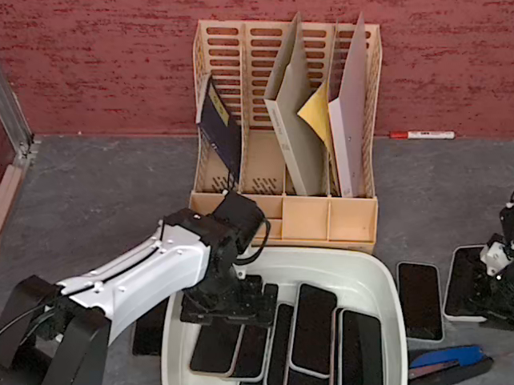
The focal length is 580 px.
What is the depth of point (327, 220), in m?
1.015
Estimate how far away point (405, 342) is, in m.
0.860
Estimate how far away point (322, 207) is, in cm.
102.6
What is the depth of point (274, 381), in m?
0.867
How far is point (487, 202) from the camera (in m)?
1.145
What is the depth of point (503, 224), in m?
0.854
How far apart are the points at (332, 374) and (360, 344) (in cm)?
12.3
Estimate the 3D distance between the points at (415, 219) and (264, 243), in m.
0.428
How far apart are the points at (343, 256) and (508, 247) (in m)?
0.259
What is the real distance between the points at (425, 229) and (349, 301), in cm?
22.5
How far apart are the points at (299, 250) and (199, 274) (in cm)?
35.1
